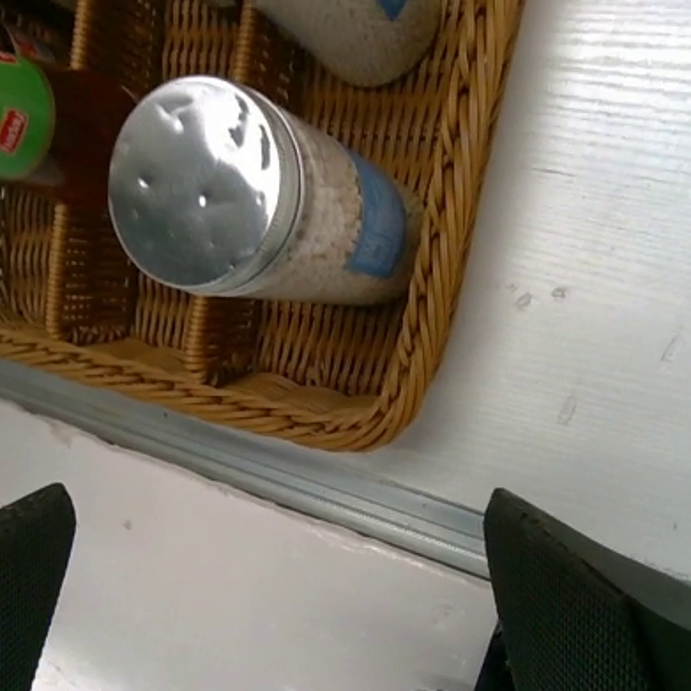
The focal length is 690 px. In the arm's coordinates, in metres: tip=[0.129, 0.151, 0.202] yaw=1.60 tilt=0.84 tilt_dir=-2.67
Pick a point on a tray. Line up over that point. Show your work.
Tray: pixel (322, 410)
Going straight down, the gripper lands at: (469, 408)
Error right in the image ~ -0.053 m
Error up in the image ~ 0.002 m
Image right, in the arm's axes = (cos(yaw), sin(yaw)) = (cos(1.60), sin(1.60)) = (-0.029, 1.000)
Image up, in the arm's axes = (-sin(yaw), cos(yaw)) = (-1.000, -0.029)
Move = error right * image right + error up * image up = -0.053 * (-0.029, 1.000) + 0.002 * (-1.000, -0.029) = (0.000, -0.053) m
Goal = tip + move = (0.129, 0.151) + (0.000, -0.053) = (0.129, 0.098) m
Distance to move = sqrt(0.000**2 + (-0.053)**2) = 0.053 m
Already lined up (within 0.02 m)? 0.053 >= 0.02, so no
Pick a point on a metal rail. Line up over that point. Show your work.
Metal rail: pixel (273, 479)
Going straight down, the gripper lands at: (469, 408)
Error right in the image ~ -0.103 m
Error up in the image ~ -0.044 m
Image right, in the arm's axes = (cos(yaw), sin(yaw)) = (cos(1.60), sin(1.60)) = (-0.029, 1.000)
Image up, in the arm's axes = (-sin(yaw), cos(yaw)) = (-1.000, -0.029)
Move = error right * image right + error up * image up = -0.103 * (-0.029, 1.000) + (-0.044) * (-1.000, -0.029) = (0.047, -0.102) m
Goal = tip + move = (0.129, 0.151) + (0.047, -0.102) = (0.176, 0.049) m
Distance to move = sqrt(0.047**2 + (-0.102)**2) = 0.112 m
Already lined up (within 0.02 m)? 0.112 >= 0.02, so no
